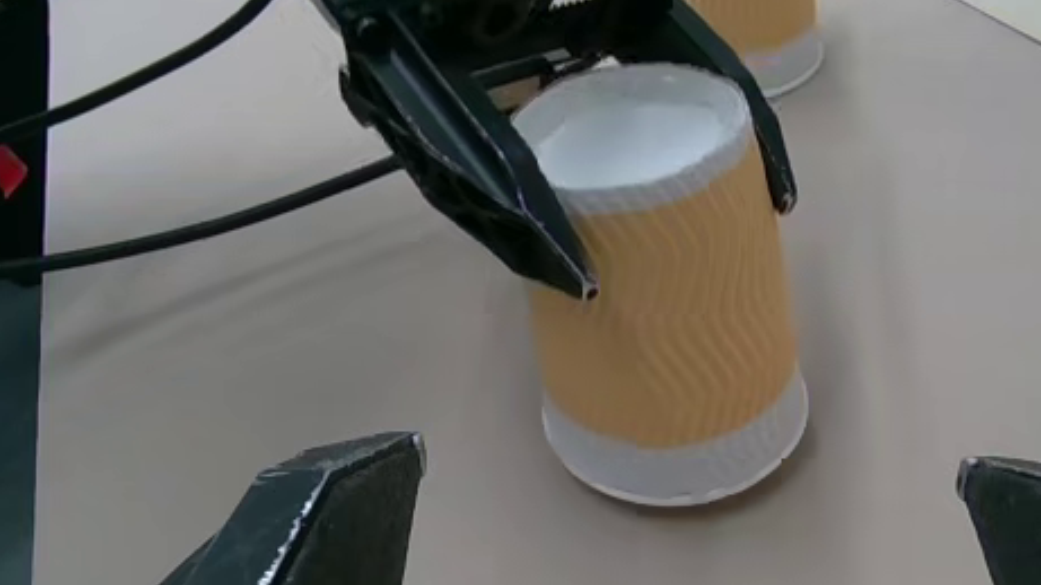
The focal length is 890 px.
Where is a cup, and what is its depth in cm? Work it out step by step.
Pixel: (674, 387)
Edge pixels: (632, 67), (688, 504)
Apparent span = √((688 − 632)² + (504 − 67)²) = 441 px
Actual span ≈ 10.6 cm
Depth = focal length × actual span ÷ apparent span = 890 × 10.6 ÷ 441 = 21.4 cm
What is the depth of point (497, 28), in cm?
20.6
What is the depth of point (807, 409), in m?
0.240
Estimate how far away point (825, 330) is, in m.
0.273
